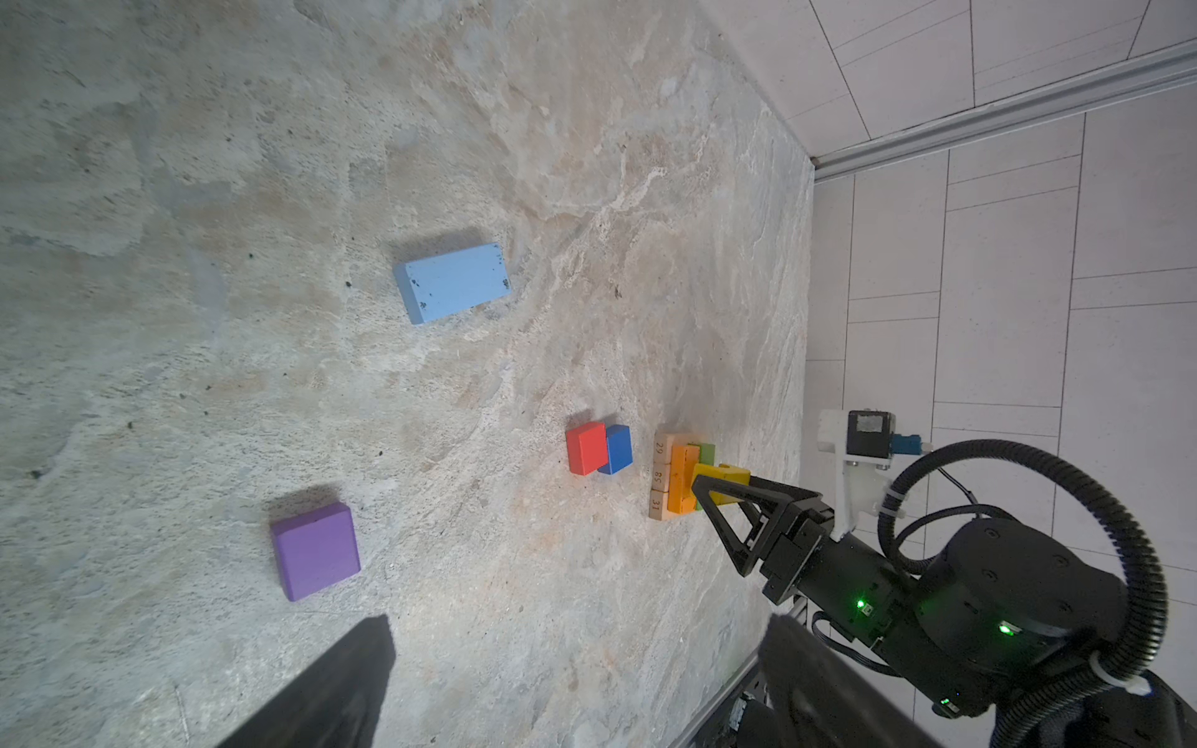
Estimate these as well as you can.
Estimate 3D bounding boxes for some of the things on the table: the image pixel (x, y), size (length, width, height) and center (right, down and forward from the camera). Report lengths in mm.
1. purple block: [317, 550], [31, 29, 16], [-129, 73, 180] mm
2. blue block: [434, 288], [60, 28, 15], [-81, -47, 232] mm

